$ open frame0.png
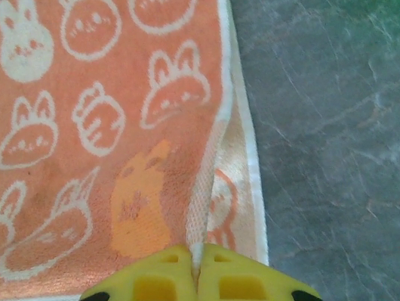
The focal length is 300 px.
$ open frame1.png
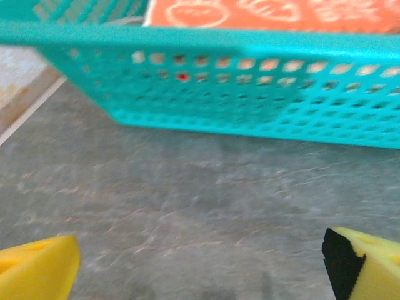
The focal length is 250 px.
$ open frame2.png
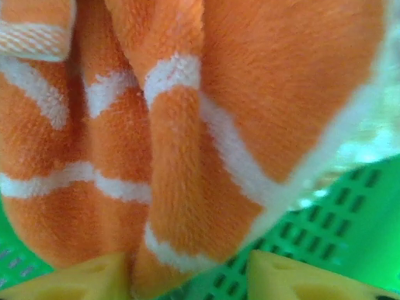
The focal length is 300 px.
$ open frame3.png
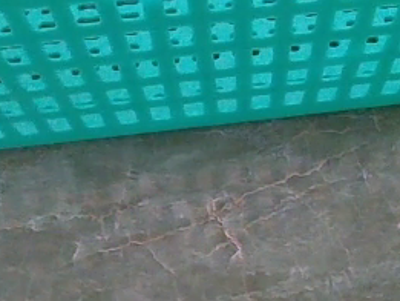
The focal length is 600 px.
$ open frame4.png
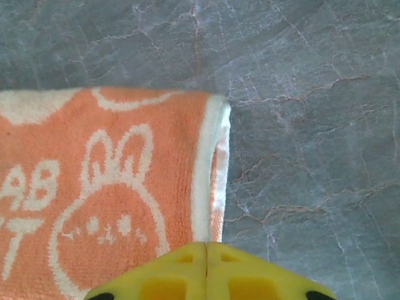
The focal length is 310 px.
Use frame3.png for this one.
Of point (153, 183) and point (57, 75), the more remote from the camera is point (153, 183).
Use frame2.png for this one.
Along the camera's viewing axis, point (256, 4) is 0.071m out.
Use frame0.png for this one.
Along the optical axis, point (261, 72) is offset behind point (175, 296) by 0.112m.
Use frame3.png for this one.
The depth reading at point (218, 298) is 0.176m.
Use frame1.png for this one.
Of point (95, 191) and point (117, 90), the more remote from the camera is point (95, 191).
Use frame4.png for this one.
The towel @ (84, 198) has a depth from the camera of 0.134m.
